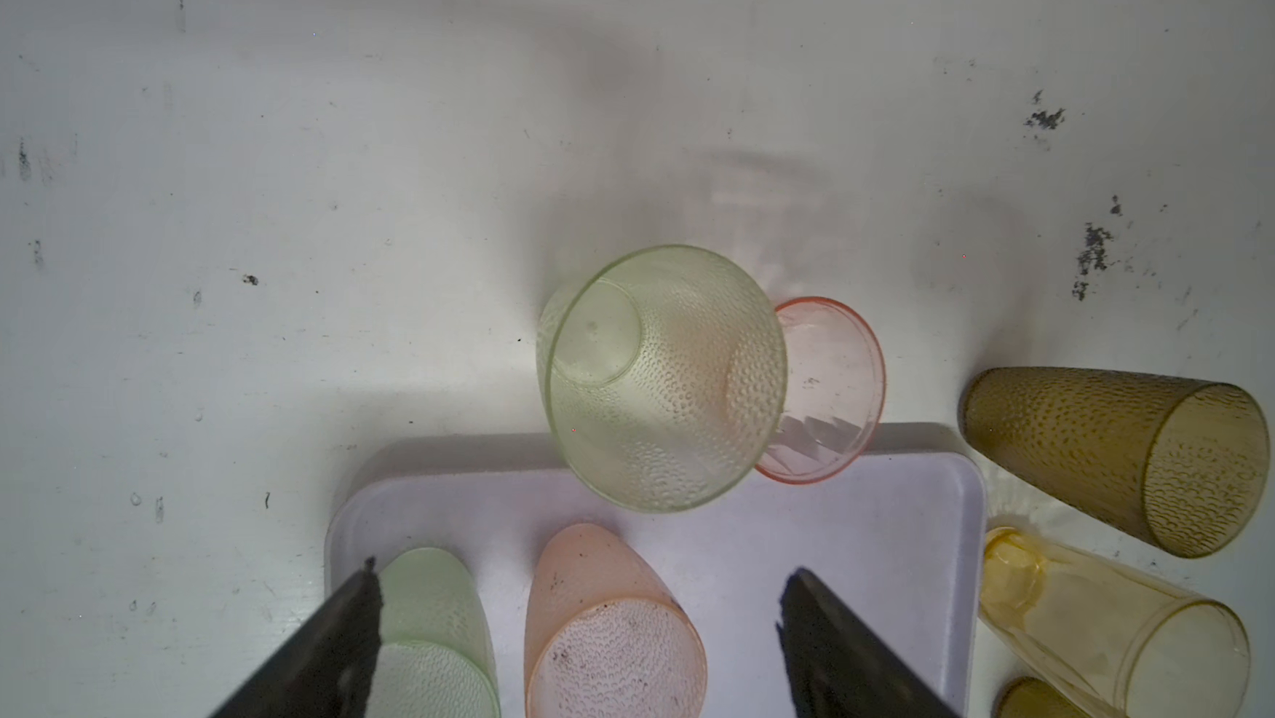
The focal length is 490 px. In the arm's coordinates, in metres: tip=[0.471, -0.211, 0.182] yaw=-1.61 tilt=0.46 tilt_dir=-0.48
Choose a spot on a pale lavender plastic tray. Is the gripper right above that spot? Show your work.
Pale lavender plastic tray: pixel (884, 529)
Where the gripper would land: (507, 400)
Error right in the image ≈ 0.231 m
Error up in the image ≈ -0.087 m
Image right, in the arm's axes = (cos(yaw), sin(yaw)) = (cos(-1.61), sin(-1.61)) = (-0.039, -0.999)
Image up, in the arm's axes = (-sin(yaw), cos(yaw)) = (0.999, -0.039)
Move = error right × image right + error up × image up = 0.231 × (-0.039, -0.999) + (-0.087) × (0.999, -0.039) = (-0.096, -0.227) m
New position = tip + move = (0.471, -0.211) + (-0.096, -0.227) = (0.375, -0.438) m
Length of the move = √((-0.096)² + (-0.227)²) = 0.246 m
Lined up (within 0.02 m)? 0.246 ≥ 0.02, so no
